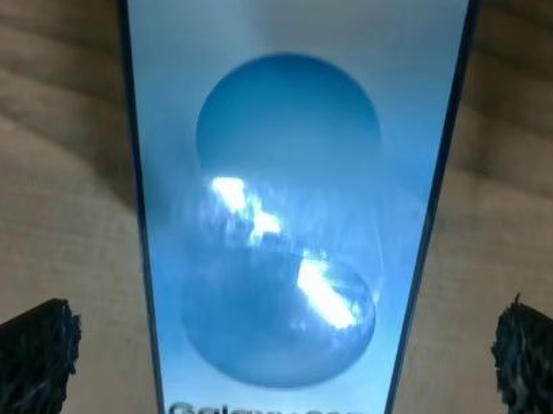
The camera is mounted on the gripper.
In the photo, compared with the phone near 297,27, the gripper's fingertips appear lower.
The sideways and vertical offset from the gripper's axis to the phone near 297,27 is 0.002 m right and 0.058 m up.
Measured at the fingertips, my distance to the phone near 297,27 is 0.065 m.
